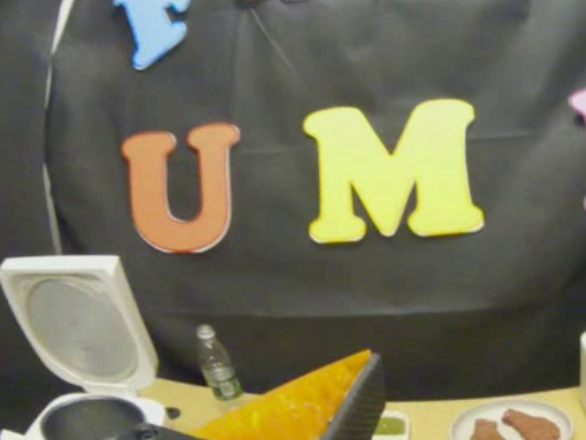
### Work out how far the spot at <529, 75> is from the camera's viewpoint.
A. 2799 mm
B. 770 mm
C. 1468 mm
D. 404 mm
B. 770 mm

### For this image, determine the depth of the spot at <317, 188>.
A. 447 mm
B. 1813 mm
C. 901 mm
C. 901 mm

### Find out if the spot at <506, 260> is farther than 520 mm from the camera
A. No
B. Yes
B. Yes

